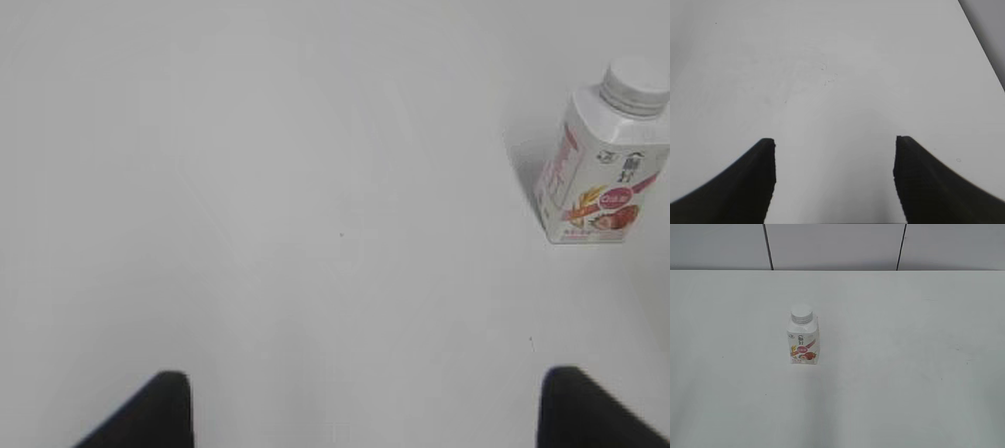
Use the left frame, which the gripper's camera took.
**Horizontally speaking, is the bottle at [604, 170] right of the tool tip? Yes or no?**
Yes.

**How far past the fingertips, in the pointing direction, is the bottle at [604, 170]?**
0.264m.

